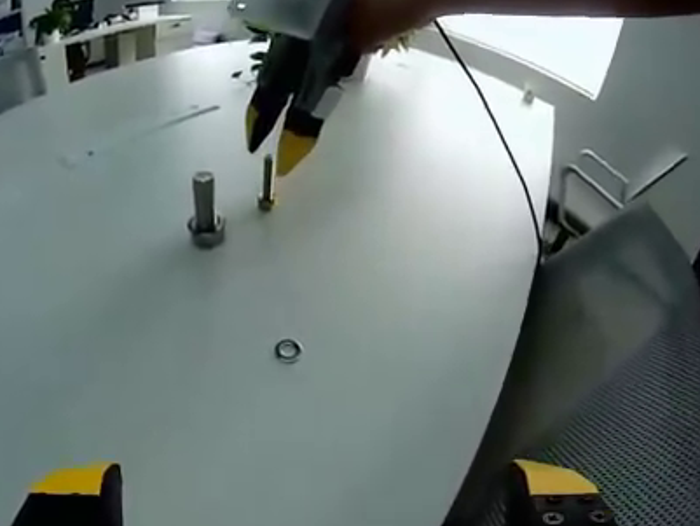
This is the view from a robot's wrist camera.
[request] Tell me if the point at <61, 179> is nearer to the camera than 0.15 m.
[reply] No.
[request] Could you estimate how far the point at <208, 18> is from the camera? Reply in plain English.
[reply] Estimated at 2.82 m.
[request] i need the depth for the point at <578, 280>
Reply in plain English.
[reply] Its depth is about 0.34 m.
